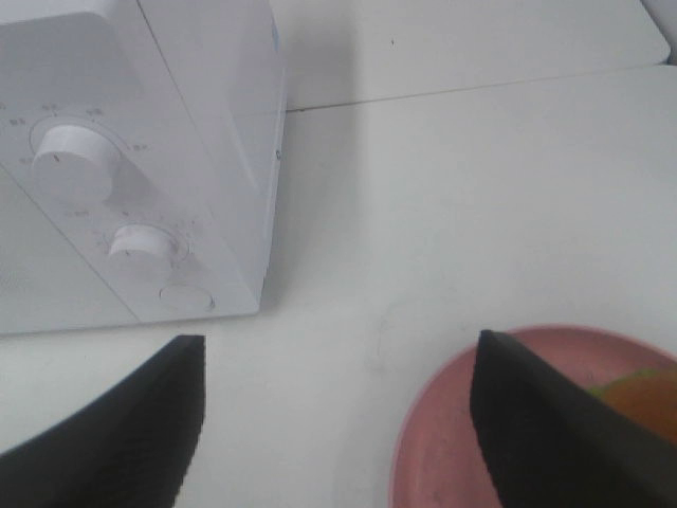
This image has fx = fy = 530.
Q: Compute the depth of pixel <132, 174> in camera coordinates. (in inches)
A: About 11 inches from the camera.
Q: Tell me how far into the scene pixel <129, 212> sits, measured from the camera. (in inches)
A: 12 inches or so.
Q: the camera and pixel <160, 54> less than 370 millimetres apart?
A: Yes
